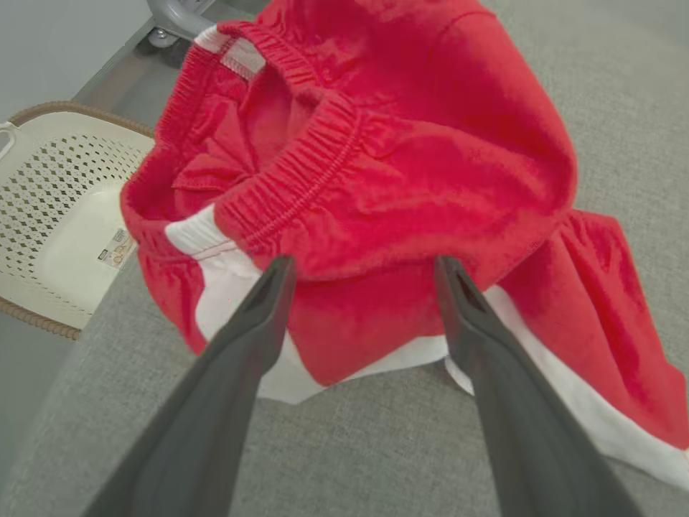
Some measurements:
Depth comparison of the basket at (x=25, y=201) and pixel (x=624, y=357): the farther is the basket at (x=25, y=201).
